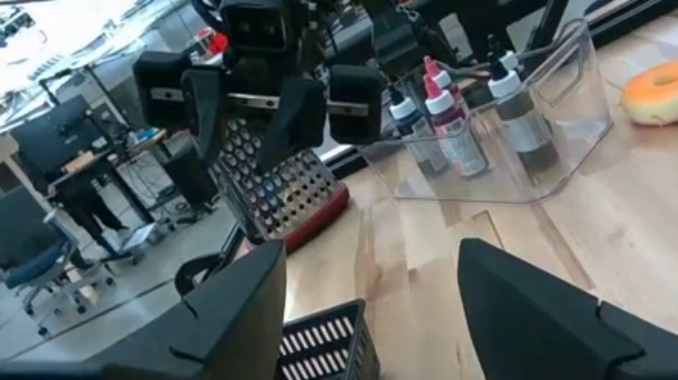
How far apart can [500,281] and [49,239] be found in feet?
14.27

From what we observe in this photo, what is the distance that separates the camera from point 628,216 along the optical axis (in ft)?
1.20

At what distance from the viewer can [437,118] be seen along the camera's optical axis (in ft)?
1.74

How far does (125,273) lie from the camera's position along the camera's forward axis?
14.033ft

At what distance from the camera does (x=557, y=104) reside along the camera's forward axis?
46.1cm

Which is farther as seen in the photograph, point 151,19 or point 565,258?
point 151,19

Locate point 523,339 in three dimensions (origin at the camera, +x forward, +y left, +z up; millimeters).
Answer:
(80, -29, -24)

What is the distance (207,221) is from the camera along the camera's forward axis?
14.180 ft

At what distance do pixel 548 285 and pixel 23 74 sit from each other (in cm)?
553.5

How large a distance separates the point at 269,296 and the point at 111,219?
15.108ft

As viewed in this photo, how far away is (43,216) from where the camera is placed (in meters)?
3.79

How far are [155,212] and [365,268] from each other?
14.416ft

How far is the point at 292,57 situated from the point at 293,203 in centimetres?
28.2

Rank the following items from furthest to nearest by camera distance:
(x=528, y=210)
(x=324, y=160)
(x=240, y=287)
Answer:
(x=324, y=160)
(x=528, y=210)
(x=240, y=287)

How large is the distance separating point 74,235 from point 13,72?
68.76 inches

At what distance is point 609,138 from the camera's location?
46.7 centimetres

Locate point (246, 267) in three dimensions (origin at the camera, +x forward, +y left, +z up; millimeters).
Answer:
(89, 17, -14)

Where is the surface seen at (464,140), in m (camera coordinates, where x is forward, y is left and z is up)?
(0.487, -0.122, 0.049)

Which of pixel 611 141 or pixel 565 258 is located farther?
pixel 611 141

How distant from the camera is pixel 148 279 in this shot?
12.429 ft

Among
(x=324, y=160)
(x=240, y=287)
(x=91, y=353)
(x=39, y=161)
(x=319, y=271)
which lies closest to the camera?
(x=240, y=287)

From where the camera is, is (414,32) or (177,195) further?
(177,195)

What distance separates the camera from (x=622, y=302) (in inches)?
12.07
